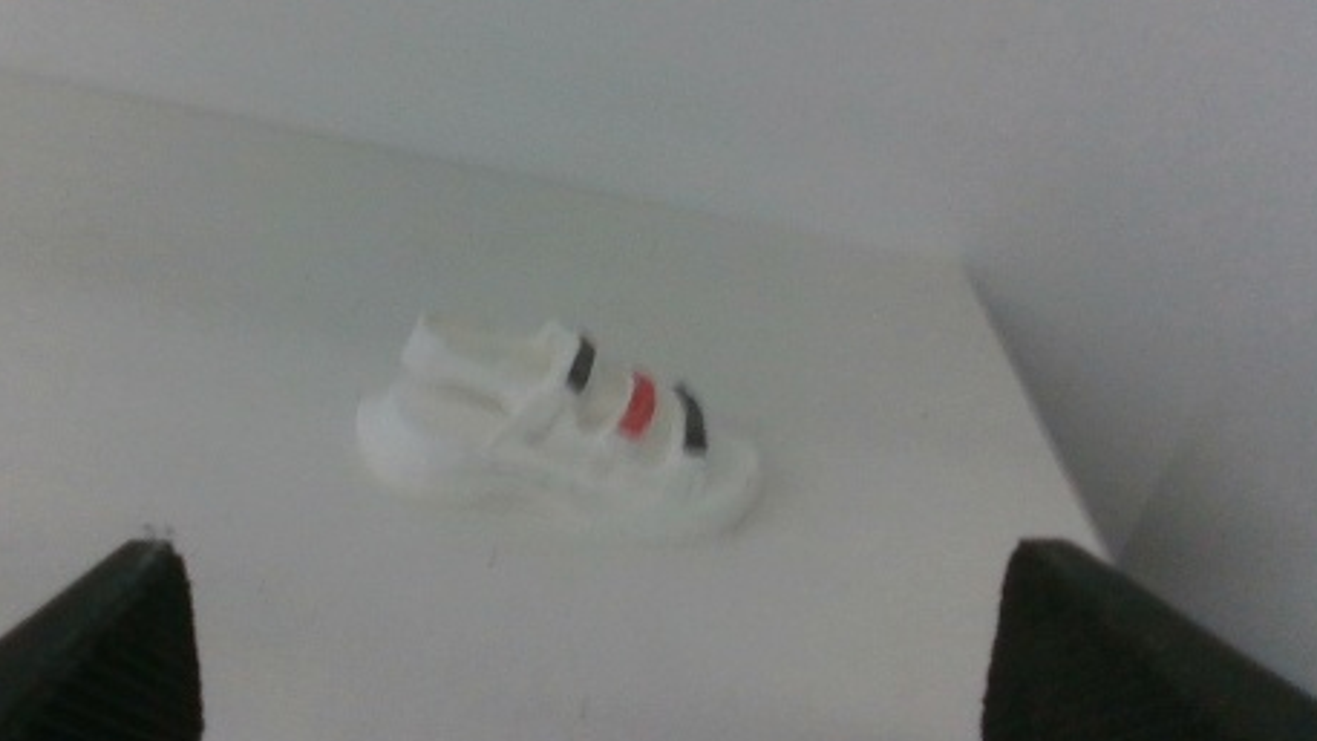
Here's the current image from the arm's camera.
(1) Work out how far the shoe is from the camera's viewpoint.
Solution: 409 mm
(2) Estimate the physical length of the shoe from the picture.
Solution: 128 mm
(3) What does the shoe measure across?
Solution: 56 mm
